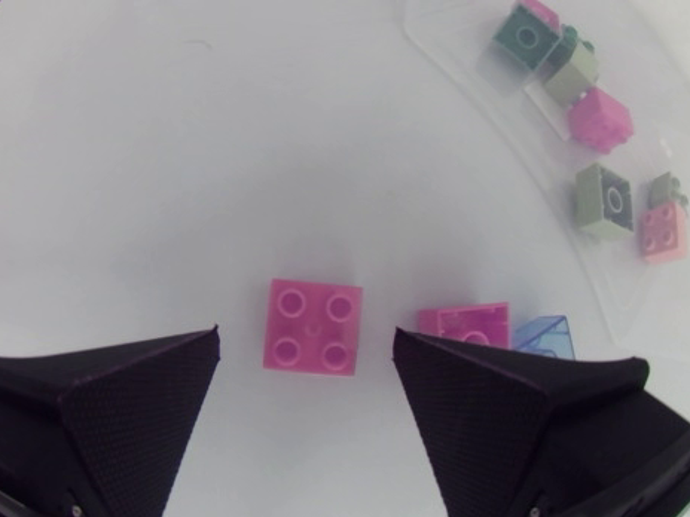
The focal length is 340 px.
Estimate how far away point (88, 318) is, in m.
0.126
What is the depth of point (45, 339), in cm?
12.3
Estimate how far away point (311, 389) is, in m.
0.124
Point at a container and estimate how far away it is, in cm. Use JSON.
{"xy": [475, 92], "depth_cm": 15.0}
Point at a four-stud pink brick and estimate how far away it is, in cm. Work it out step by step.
Location: (314, 327)
Opposite edges: (266, 323), (359, 332)
Span in the image = sqrt((359 - 266)^2 + (332 - 323)^2) = 93 px
Actual span ≈ 3.1 cm
Distance = focal length * actual span / span in the image = 340 * 3.1 / 93 = 11.3 cm
